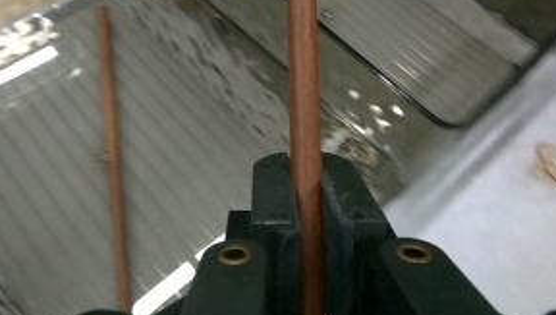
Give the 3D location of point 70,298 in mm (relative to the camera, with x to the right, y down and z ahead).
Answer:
(-100, 68, 198)

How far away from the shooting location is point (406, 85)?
28.1 cm

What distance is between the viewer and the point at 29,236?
0.21 m

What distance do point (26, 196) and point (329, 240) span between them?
200 millimetres

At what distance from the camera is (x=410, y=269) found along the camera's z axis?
0.220 feet

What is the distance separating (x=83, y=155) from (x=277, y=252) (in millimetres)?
195

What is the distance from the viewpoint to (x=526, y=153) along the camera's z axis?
26.4 centimetres

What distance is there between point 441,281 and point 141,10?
0.872 feet

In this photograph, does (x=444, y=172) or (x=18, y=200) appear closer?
(x=18, y=200)

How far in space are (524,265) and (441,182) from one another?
6.1 centimetres

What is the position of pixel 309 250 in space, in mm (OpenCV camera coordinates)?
(7, 20, 89)

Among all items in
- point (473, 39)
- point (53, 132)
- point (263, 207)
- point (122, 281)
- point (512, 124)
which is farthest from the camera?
point (473, 39)

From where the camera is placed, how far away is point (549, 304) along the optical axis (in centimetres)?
22.0

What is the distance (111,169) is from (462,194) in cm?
20.3

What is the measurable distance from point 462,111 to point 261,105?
5.50 inches

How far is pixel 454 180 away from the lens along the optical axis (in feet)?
0.82

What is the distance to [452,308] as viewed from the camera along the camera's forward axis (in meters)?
0.06

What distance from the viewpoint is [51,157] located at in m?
0.23

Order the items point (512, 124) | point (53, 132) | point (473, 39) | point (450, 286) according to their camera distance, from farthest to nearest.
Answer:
1. point (473, 39)
2. point (512, 124)
3. point (53, 132)
4. point (450, 286)

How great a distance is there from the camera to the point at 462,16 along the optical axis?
0.31 metres

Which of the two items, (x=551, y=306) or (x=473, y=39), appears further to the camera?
(x=473, y=39)

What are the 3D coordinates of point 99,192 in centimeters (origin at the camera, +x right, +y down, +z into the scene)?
(-9.8, 1.9, 22.7)

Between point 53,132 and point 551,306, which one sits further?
point 53,132
